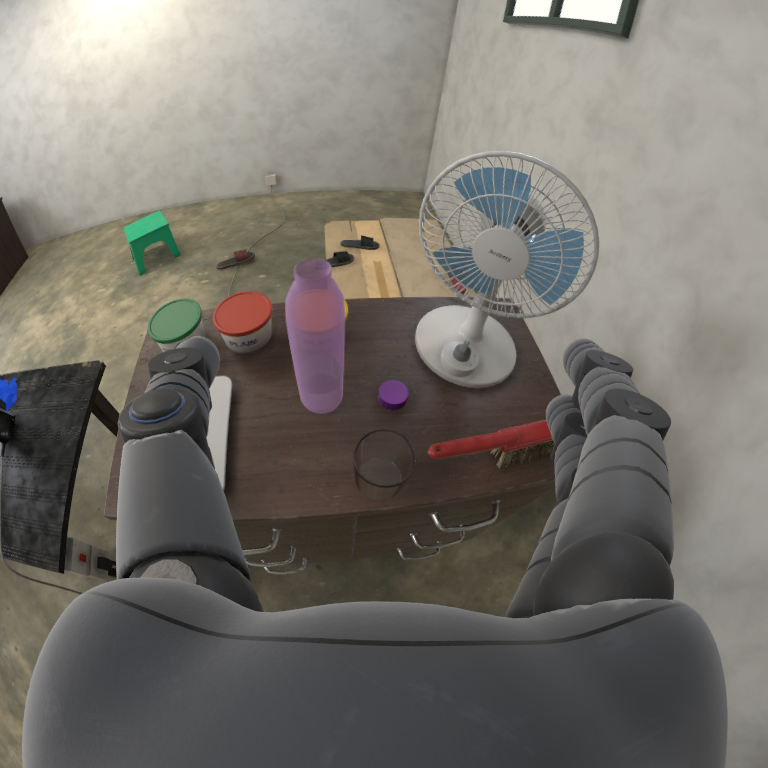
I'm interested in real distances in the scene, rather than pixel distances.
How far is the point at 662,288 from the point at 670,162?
387mm

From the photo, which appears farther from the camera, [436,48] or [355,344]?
[436,48]

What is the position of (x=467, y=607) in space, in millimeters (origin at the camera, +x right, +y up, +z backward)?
(298, -796, -1046)

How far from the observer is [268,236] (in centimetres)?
220.2

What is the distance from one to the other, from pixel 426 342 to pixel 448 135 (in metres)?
2.331

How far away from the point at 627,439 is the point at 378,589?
4.011 ft

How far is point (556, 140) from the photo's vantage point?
1079mm

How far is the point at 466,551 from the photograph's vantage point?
46.10 inches

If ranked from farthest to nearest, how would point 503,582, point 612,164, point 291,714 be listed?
point 503,582 > point 612,164 > point 291,714

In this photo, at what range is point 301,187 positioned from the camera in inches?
103.71

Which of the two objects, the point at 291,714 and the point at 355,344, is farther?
the point at 355,344

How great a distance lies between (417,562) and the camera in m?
1.136

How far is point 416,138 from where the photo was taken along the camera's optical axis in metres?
2.400

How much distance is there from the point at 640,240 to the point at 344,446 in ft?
3.464

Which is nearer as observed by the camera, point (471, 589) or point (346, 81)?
point (471, 589)

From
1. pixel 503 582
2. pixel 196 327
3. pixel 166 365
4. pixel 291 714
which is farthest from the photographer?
pixel 503 582

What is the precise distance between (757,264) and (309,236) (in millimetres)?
2379

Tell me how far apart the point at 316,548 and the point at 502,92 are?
2190 mm

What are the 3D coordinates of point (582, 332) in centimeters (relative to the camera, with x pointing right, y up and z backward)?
(75.5, 19.6, -117.4)

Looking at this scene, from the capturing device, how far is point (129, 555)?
0.046 meters

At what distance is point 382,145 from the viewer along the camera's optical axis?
2.425m

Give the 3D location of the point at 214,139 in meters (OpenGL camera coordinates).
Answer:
(-1.354, 1.953, -2.084)

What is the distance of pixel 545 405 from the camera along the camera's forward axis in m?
0.621
